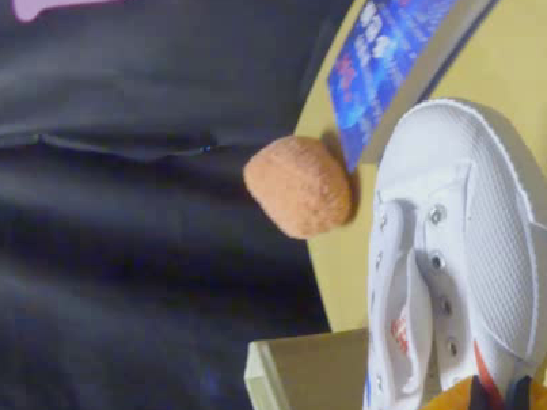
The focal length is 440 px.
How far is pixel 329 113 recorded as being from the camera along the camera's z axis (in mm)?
677

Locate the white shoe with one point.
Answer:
(466, 240)

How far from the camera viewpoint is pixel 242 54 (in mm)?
815

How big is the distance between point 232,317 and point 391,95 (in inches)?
23.45

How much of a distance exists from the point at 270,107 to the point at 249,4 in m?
0.273

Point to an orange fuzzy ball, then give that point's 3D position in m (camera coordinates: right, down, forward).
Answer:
[299, 185], at (0.032, -0.027, 0.556)

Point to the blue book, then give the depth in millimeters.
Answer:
(398,45), 387 millimeters

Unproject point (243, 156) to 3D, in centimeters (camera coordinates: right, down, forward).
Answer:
(-7.4, -12.2, 103.0)

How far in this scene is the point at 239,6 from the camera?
72.4 cm

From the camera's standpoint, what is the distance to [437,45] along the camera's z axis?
339mm

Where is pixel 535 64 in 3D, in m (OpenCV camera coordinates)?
(0.172, -0.118, 0.259)

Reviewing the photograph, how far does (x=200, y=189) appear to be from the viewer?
3.187 ft

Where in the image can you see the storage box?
[303,402]

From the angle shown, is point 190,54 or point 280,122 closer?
point 190,54

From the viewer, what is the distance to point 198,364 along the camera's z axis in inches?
30.34

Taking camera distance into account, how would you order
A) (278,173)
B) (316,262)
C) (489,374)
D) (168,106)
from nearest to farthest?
(489,374) → (278,173) → (316,262) → (168,106)

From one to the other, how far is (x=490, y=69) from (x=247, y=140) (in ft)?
2.442

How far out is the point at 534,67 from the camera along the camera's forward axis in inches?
10.21

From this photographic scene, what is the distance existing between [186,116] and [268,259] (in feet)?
1.245

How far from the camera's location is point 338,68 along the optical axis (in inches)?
21.33

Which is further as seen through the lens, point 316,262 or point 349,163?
point 316,262
